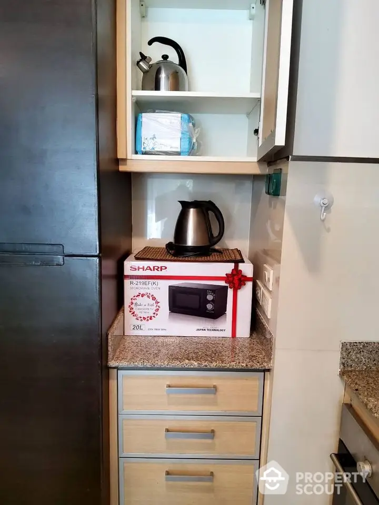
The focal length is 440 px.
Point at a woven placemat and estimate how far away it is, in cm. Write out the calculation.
Position in the image: (209, 259)
Edges: (134, 255), (242, 258)
Size in pixels = √((242 − 134)² + (258 − 255)²) = 108 px
Actual size ≈ 42.7 cm
Depth = focal length × actual size ÷ size in pixels = 440 × 42.7 ÷ 108 = 174.0 cm
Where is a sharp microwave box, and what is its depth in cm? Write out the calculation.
Position in the image: (187, 299)
Edges: (125, 296), (250, 300)
Size in pixels = √((250 − 125)² + (300 − 296)²) = 125 px
Actual size ≈ 47.3 cm
Depth = focal length × actual size ÷ size in pixels = 440 × 47.3 ÷ 125 = 166.5 cm
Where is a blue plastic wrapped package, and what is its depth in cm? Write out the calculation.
Position in the image: (166, 133)
Edges: (136, 131), (197, 136)
Size in pixels = √((197 − 136)² + (136 − 131)²) = 61 px
Actual size ≈ 22.7 cm
Depth = focal length × actual size ÷ size in pixels = 440 × 22.7 ÷ 61 = 163.7 cm
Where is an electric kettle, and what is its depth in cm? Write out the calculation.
Position in the image: (196, 230)
Edges: (181, 256), (211, 201)
Size in pixels = √((211 − 181)² + (256 − 201)²) = 63 px
Actual size ≈ 25.1 cm
Depth = focal length × actual size ÷ size in pixels = 440 × 25.1 ÷ 63 = 175.3 cm
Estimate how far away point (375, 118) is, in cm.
135.8
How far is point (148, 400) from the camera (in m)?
1.53
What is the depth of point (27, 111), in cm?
131.6
